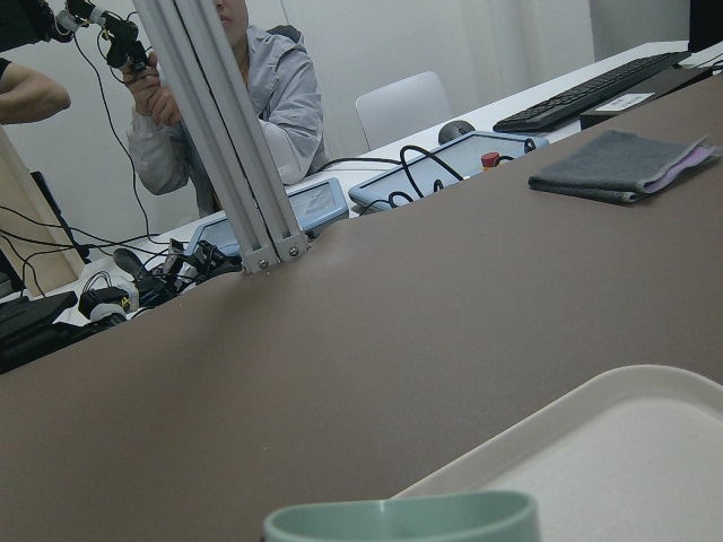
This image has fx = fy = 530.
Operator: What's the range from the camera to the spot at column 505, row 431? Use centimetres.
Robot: 24.5
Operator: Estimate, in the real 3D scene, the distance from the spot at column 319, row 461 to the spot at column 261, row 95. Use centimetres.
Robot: 116.2
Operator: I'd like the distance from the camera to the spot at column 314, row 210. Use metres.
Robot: 0.919
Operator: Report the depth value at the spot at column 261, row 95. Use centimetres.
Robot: 129.1
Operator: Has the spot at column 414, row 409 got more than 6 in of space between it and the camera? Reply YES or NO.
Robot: YES
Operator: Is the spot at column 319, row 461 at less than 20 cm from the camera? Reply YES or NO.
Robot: NO
